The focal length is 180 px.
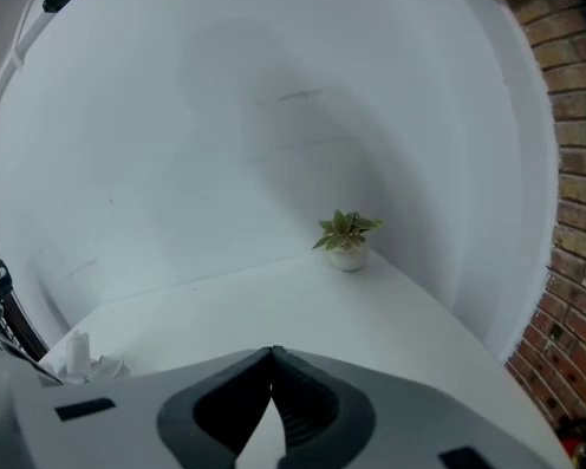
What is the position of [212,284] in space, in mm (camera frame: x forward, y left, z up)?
(323, 161, -97)

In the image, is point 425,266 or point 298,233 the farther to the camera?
point 425,266

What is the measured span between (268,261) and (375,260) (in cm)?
20.0

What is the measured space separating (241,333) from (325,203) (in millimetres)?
264

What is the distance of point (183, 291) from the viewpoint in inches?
12.63

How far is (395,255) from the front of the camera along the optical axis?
0.371 m

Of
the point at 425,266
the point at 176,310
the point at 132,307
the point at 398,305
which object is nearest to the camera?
the point at 398,305

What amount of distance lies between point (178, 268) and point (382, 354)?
40.2 centimetres

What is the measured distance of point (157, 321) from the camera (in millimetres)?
231

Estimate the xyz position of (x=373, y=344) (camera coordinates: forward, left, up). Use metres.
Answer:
(0.136, -0.075, -0.096)

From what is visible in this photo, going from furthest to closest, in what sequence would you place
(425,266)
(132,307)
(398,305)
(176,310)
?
(425,266), (132,307), (176,310), (398,305)

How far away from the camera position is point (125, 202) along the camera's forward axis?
0.303m

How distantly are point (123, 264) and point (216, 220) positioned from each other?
0.292 metres

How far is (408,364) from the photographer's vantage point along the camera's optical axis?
0.355 ft

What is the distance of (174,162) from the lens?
0.299 metres

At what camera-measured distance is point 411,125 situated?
0.312 meters

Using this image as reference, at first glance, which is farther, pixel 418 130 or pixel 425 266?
pixel 425 266

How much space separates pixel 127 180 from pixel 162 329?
12.81 inches

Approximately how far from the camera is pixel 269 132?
11.95 inches

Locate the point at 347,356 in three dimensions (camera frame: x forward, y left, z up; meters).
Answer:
(0.131, -0.050, -0.103)

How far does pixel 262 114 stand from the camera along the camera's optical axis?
0.294 metres

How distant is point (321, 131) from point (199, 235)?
1.016 ft
